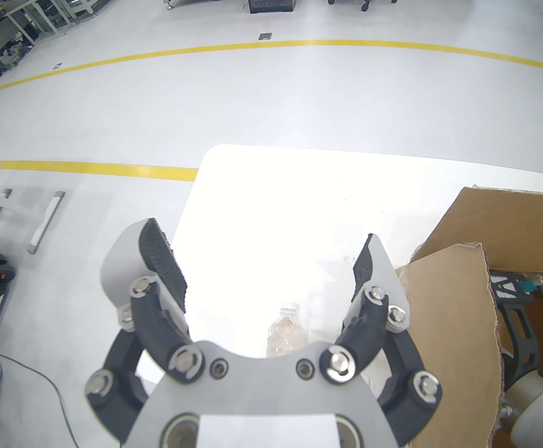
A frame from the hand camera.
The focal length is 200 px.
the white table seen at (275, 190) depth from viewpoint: 0.50 m.
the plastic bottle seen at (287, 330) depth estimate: 0.38 m.
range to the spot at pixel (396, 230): 0.43 m.
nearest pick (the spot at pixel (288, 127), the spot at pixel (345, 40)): The spot at pixel (288, 127).
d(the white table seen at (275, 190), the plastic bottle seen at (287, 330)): 0.31 m.
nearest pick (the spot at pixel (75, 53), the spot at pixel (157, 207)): The spot at pixel (157, 207).
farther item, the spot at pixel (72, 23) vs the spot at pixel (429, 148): The spot at pixel (72, 23).
